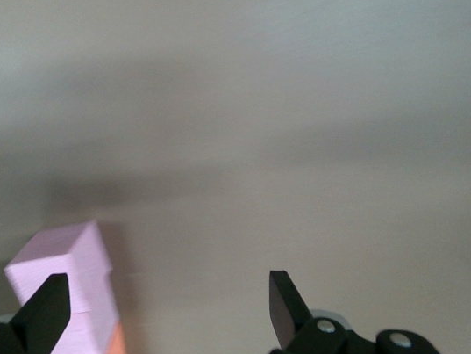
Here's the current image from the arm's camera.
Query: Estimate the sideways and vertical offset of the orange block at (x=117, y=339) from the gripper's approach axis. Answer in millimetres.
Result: Shift 73 mm left and 174 mm down.
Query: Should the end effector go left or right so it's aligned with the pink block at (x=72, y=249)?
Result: Left, as far as I can tell.
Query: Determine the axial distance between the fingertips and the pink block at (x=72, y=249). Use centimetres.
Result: The pink block at (x=72, y=249): 11.8 cm.
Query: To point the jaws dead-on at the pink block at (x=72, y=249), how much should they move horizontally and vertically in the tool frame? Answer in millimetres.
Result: Move the gripper 89 mm left and 34 mm down.
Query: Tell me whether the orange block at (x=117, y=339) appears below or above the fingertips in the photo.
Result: The orange block at (x=117, y=339) appears below the fingertips in the photo.
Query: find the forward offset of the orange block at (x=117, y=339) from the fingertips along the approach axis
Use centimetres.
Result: Around 19.9 cm forward.
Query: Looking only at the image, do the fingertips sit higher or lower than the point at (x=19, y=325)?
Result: In the image, the fingertips appear higher than the point at (x=19, y=325).
